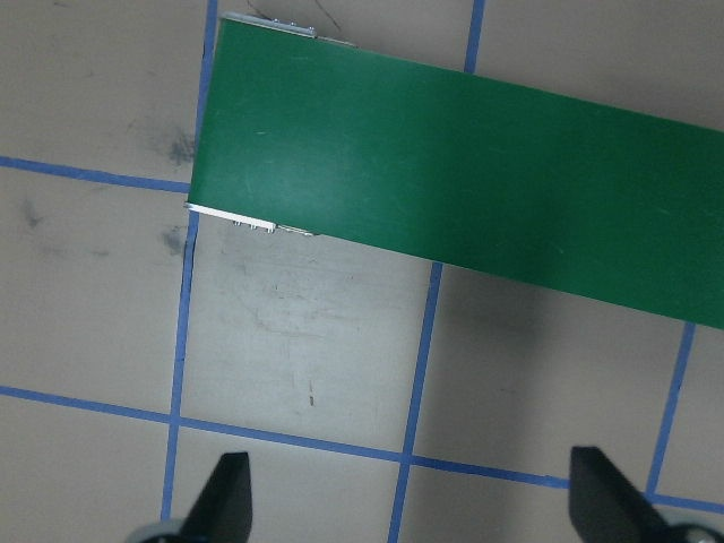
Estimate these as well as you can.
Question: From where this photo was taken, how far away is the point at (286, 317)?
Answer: The point at (286, 317) appears at a camera distance of 0.518 metres.

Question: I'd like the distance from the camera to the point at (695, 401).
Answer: Measured from the camera, the point at (695, 401) is 0.499 metres away.

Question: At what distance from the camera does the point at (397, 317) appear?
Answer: Relative to the camera, the point at (397, 317) sits at a depth of 0.510 metres.

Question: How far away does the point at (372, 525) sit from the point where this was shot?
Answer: The camera sees the point at (372, 525) at a depth of 0.540 metres.

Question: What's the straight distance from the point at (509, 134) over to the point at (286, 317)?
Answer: The point at (509, 134) and the point at (286, 317) sit about 0.268 metres from each other.

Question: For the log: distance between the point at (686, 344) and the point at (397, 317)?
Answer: The real-world distance between the point at (686, 344) and the point at (397, 317) is approximately 0.273 metres.

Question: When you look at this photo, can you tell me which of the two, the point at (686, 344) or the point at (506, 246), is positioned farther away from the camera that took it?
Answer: Comparing how far the point at (686, 344) and the point at (506, 246) are from the camera, the farther is the point at (686, 344).

